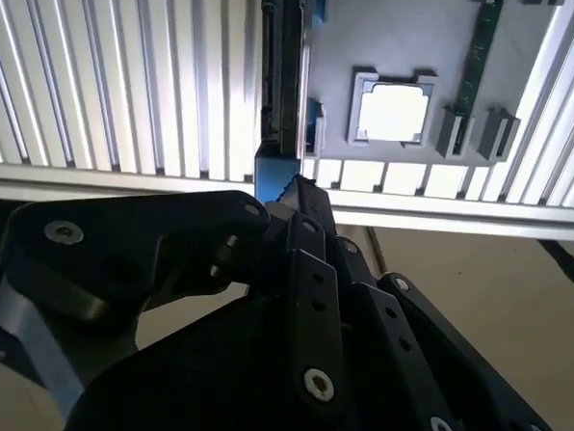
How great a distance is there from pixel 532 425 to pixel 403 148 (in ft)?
0.887

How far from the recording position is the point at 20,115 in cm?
32.5

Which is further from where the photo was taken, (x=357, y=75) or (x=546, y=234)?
(x=546, y=234)

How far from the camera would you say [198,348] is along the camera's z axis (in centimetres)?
7.0

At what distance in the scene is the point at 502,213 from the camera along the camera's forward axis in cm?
36.2

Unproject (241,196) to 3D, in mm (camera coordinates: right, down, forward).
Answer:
(-14, -6, 116)

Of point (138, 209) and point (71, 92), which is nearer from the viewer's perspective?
point (138, 209)

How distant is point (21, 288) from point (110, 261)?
0.015m

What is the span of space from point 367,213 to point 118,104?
0.795 ft

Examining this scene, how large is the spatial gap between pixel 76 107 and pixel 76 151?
1.68 inches

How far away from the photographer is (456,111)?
0.996 ft

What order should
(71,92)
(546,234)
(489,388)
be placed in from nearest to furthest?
(489,388) < (71,92) < (546,234)

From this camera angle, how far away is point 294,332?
0.074 meters

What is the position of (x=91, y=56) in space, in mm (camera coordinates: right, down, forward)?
(-154, -125, 300)

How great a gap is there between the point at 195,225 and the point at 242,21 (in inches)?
9.43

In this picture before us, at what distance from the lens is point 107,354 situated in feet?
0.222

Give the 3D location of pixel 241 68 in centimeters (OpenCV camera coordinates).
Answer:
(-3.6, -11.6, 30.2)

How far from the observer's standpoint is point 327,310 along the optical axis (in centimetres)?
8.4

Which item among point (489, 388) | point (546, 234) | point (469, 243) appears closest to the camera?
point (489, 388)

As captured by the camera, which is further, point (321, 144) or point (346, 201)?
point (346, 201)

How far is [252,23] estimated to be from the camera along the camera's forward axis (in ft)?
0.933

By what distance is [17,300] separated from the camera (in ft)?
0.218
